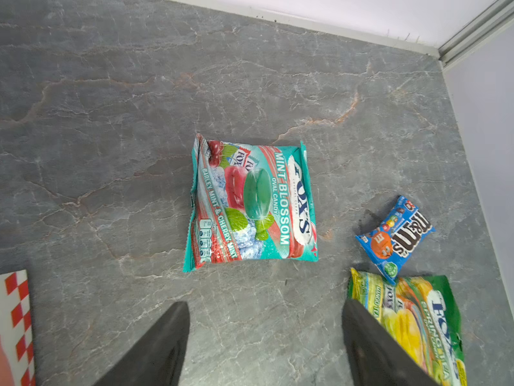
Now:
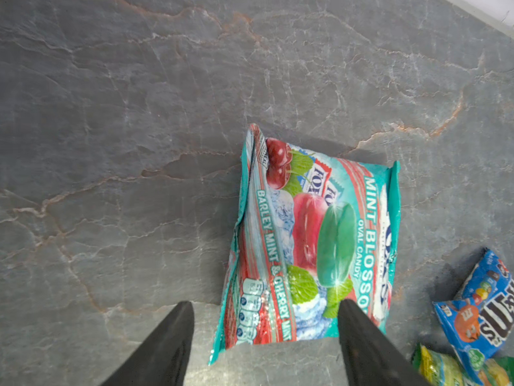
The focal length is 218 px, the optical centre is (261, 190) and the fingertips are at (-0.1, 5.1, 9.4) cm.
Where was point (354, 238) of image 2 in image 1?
[270, 189]
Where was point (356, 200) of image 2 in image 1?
[268, 166]
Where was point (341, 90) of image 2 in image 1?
[260, 105]
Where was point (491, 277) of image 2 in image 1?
[398, 211]
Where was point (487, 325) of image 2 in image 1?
[397, 245]
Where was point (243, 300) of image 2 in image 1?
[201, 232]
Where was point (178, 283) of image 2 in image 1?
[164, 238]
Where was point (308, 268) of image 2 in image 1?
[238, 208]
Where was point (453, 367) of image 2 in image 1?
[377, 279]
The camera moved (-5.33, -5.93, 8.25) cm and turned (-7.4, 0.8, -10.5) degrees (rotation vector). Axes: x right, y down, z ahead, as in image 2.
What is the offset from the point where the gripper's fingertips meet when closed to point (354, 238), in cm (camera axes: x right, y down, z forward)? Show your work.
Same point in image 1: (270, 189)
Lens distortion: small
With the camera's turn undone = (270, 189) rotated by (7.4, -0.8, 10.5) degrees = (270, 162)
Disparity in x = 270 − 354 = -84 px
Pixels from centre = 270 − 261 = 9 px
Depth = (focal length × move right − pixels from centre × move ahead) ÷ disparity = (218 × (-5.33) − 9 × 8.25) ÷ (-84) = (-1161.94 − 74.25) ÷ (-84) = -1236.19 ÷ (-84) = 14.7 cm
Right of the camera ≈ 6.2 cm
Down from the camera ≈ 3.0 cm
Offset = (right, down, depth) − fingertips = (6.2, 3.0, 14.7) − (-0.1, 5.1, 9.4) = (6.3, -2.1, 5.3) cm
Would the fingertips close on that exact spot? no
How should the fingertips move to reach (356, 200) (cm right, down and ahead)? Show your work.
Same point in image 1: (268, 166)
Lens distortion: small
With the camera's turn undone = (268, 166) rotated by (7.4, -0.8, 10.5) degrees = (272, 139)
Disparity in x = 272 − 356 = -84 px
Pixels from centre = 272 − 261 = 11 px
Depth = (focal length × move right − pixels from centre × move ahead) ÷ disparity = (218 × (-5.33) − 11 × 8.25) ÷ (-84) = (-1161.94 − 90.75) ÷ (-84) = -1252.69 ÷ (-84) = 14.9 cm
Right of the camera = (x − centre x) × depth ÷ focal length = (356 − 261) × 14.9 ÷ 218 = 6.5 cm
Down from the camera = (y − centre y) × depth ÷ focal length = (200 − 190) × 14.9 ÷ 218 = 0.7 cm
Offset = (right, down, depth) − fingertips = (6.5, 0.7, 14.9) − (-0.1, 5.1, 9.4) = (6.6, -4.4, 5.5) cm
Would the fingertips close on that exact spot? no
